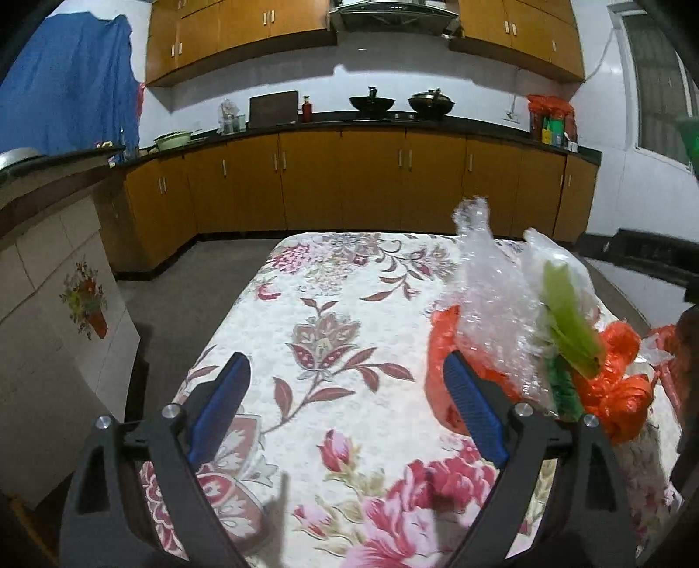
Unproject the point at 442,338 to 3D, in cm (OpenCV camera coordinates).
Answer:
(7.1, 4.0, 19.1)

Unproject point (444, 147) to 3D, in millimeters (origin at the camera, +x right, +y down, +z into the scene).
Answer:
(570, -813, 1366)

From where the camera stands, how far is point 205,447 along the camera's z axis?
0.061 metres

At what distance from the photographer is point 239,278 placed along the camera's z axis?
1369 millimetres

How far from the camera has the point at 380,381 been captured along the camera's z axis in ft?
0.717

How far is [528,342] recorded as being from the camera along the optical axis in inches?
6.36

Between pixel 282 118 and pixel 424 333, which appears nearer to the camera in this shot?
pixel 424 333

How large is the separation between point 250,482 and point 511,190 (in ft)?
6.158

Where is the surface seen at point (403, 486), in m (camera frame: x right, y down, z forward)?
(0.037, 0.133, 0.137)

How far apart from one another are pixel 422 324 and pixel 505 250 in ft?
0.877

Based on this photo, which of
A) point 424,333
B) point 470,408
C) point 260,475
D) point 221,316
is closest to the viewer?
point 470,408

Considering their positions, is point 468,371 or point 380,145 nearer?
point 468,371

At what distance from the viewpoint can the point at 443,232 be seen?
165.2cm

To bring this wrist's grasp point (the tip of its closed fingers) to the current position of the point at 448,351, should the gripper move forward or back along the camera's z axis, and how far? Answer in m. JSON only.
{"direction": "forward", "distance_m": 0.048}

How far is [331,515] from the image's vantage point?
12.1 centimetres

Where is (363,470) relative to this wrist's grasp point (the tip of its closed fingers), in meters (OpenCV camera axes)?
(0.011, 0.091, 0.020)

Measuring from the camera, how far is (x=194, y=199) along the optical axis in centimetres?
164.6

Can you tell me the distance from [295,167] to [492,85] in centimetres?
172.1

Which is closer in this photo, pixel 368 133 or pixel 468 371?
pixel 468 371

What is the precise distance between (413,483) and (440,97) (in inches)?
72.79

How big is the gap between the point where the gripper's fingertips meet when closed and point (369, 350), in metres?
0.125

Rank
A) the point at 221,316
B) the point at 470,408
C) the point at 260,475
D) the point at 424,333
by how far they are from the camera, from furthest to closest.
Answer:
1. the point at 221,316
2. the point at 424,333
3. the point at 260,475
4. the point at 470,408

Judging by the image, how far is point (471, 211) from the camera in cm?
19.1

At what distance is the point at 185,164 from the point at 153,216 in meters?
0.479

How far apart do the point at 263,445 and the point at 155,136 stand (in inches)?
106.92

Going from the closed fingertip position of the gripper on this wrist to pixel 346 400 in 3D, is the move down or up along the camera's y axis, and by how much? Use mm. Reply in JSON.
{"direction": "down", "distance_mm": 58}

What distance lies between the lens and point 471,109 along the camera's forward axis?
1.612 meters
